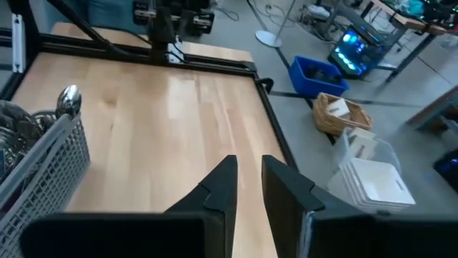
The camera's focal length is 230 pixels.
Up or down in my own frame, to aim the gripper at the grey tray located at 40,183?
down
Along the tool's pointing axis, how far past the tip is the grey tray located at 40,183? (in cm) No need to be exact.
approximately 20 centimeters
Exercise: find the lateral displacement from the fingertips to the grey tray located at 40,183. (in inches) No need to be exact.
left by 11 inches
